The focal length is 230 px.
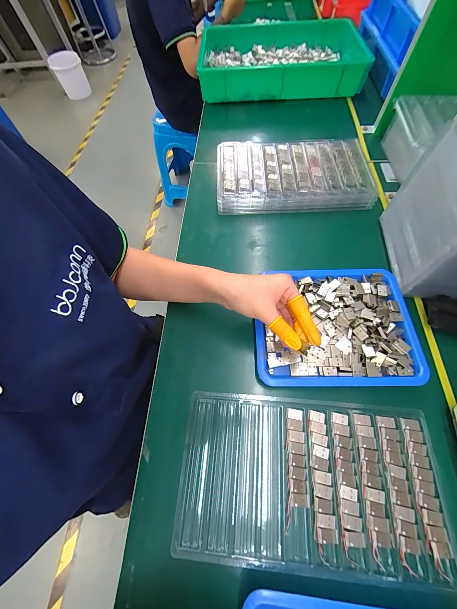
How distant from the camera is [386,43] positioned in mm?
592

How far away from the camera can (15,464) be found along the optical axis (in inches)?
6.10

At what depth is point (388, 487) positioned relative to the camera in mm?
261

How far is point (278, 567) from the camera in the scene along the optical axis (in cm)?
23.7

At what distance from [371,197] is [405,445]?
15.87 inches

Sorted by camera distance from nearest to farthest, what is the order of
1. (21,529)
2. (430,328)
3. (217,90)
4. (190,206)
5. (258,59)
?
(21,529)
(430,328)
(190,206)
(217,90)
(258,59)

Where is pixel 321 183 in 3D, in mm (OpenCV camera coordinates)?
(175, -229, 438)

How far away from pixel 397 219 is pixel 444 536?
16.14 inches

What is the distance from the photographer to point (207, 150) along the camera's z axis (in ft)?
1.84

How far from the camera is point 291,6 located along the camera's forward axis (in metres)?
0.97

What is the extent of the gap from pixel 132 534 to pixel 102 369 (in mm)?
203

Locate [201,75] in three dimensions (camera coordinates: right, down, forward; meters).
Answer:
(-0.072, -0.611, 0.618)

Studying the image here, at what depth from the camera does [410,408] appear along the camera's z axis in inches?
11.69

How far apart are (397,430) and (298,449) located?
4.88 inches

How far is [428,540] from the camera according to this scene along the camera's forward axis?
0.24 m

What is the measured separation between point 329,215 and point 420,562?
484mm

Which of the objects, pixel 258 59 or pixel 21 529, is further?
pixel 258 59

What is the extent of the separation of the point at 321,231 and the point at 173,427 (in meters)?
0.42

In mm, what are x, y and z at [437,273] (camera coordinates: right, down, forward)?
(271, -41, 300)

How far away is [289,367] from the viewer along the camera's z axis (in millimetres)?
322

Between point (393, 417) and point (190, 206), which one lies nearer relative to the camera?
point (393, 417)

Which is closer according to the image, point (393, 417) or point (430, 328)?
point (393, 417)

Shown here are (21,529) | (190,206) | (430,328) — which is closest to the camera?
(21,529)
